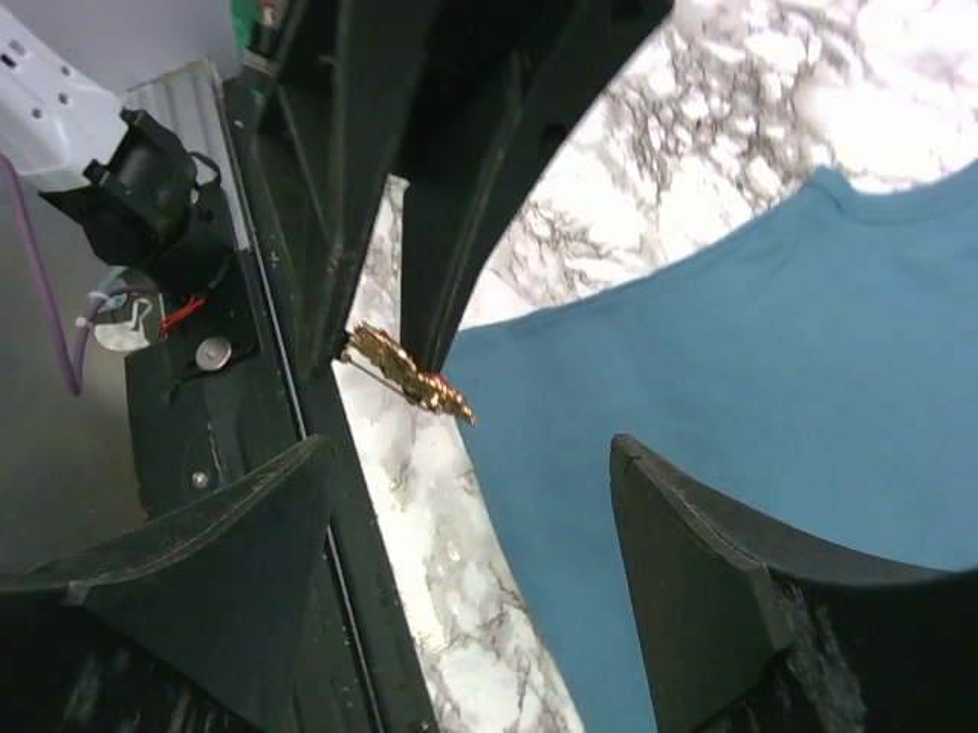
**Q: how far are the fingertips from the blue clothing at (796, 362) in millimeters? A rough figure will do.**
326mm

